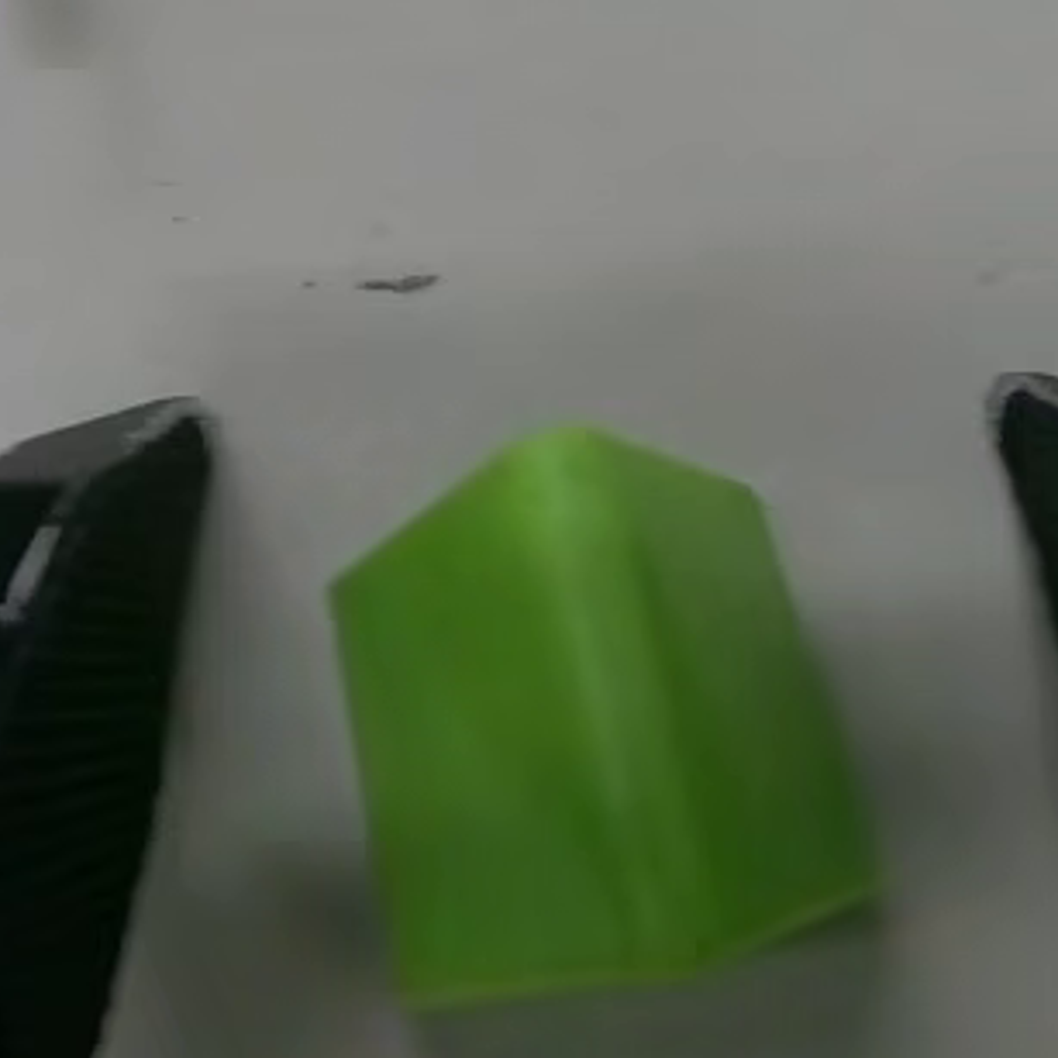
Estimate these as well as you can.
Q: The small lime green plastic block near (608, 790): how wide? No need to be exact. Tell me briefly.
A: Around 3 centimeters across.
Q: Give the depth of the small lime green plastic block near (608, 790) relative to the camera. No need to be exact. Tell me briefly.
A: Roughly 7 centimeters.
